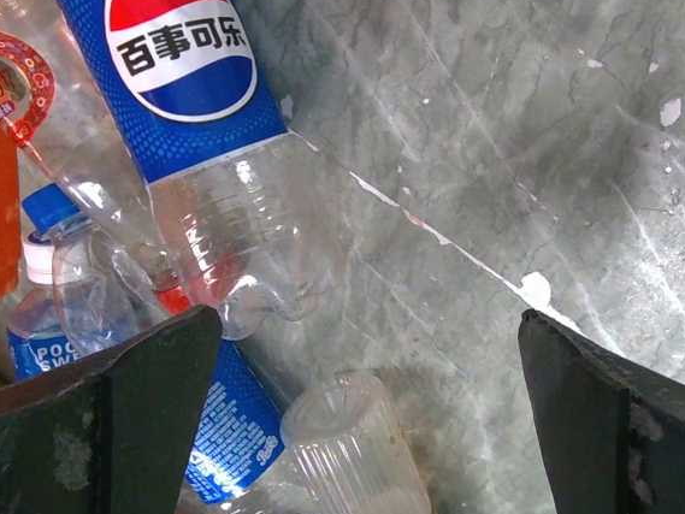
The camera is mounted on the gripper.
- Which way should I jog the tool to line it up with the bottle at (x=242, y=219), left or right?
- left
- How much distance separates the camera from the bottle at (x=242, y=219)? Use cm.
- 18.8 cm
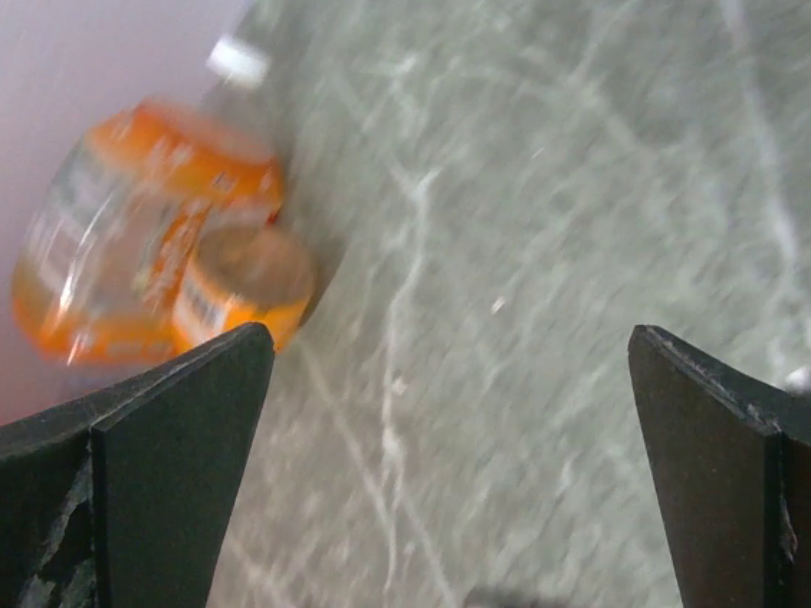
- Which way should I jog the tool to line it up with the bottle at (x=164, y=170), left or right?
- left
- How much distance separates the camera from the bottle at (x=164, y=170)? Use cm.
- 31.4 cm
